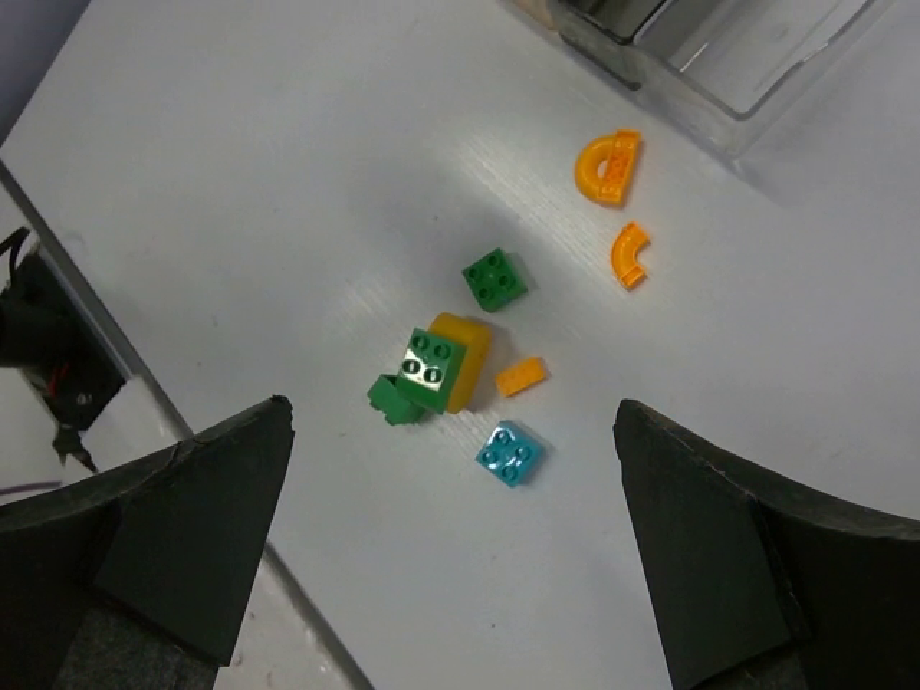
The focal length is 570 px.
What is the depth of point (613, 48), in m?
0.34
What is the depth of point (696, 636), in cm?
9.5
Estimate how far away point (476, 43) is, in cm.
42.6
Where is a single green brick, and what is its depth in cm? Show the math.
Location: (493, 279)
Endpoints: (482, 258), (510, 303)
Apparent size = √((510 - 482)² + (303 - 258)²) = 53 px
True size ≈ 3.6 cm
Depth = focal length · true size / apparent size = 570 · 3.6 / 53 = 38.7 cm
